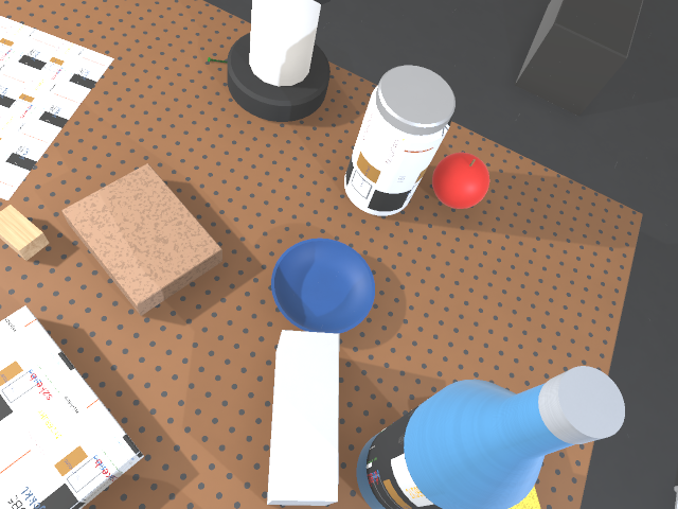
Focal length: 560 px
I need to know if the box seen at (x=143, y=238) is closer than 100 centimeters to the camera. Answer yes or no. yes
Give me the depth of the block seen at (x=20, y=233). In cm, please. Reply in plain English. 51.4 centimeters, roughly.
the depth at the point at (x=25, y=507) (cm)? Reply in plain English. Looks like 41.2 centimeters.
How far are the block seen at (x=20, y=233) and the jar seen at (x=398, y=138) from each other (cm)? Reply in plain English. Best guess: 35.5 centimeters.
